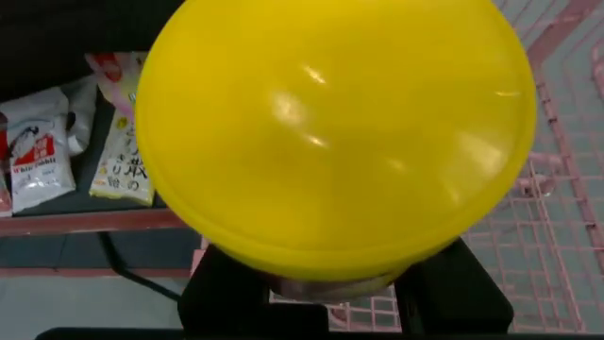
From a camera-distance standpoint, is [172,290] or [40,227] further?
[172,290]

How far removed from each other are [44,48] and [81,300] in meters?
0.833

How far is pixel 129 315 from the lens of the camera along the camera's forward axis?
97.2cm

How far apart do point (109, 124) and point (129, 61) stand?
0.291 metres

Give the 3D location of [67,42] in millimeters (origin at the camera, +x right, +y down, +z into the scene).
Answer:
(-423, -238, 562)

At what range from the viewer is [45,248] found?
1032 millimetres

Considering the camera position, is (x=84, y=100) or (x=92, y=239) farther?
(x=92, y=239)

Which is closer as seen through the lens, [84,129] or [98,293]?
[84,129]

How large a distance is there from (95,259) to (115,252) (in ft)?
0.225

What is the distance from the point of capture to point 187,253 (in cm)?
91.3

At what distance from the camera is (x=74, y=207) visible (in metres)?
0.548

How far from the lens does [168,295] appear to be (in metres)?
0.940

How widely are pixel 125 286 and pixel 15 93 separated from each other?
2.072 feet

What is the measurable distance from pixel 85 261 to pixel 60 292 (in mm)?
197

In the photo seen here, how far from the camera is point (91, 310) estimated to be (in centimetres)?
100.8

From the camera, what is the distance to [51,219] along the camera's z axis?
56.5cm

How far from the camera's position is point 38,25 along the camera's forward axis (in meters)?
0.534

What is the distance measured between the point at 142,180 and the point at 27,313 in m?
0.980

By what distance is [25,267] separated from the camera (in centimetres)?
102.9

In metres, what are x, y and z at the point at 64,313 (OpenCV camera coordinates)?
(-0.779, 0.466, 1.029)

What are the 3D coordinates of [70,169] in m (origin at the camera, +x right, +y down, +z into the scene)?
(-0.422, -0.005, 0.568)
